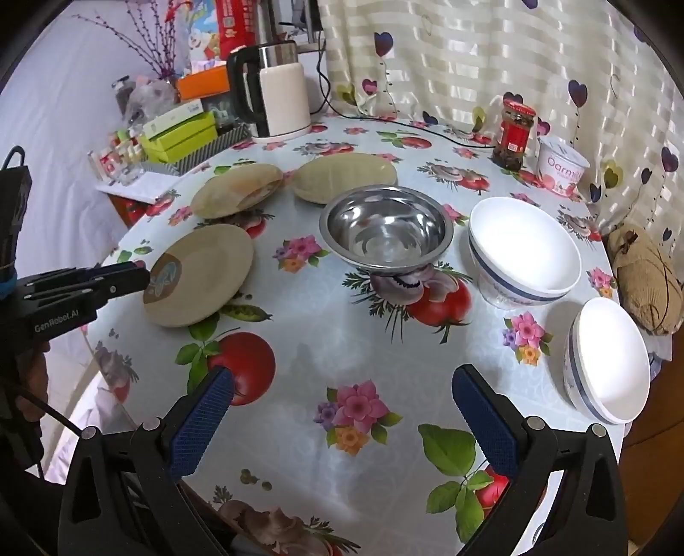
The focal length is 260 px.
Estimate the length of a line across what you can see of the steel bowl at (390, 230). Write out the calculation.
True size ≈ 12.5 cm
Edges: (319, 227), (453, 233)
Apparent size = √((453 − 319)² + (233 − 227)²) = 134 px
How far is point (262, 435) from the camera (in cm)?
16.9
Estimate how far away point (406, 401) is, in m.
0.178
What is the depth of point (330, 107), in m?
0.584
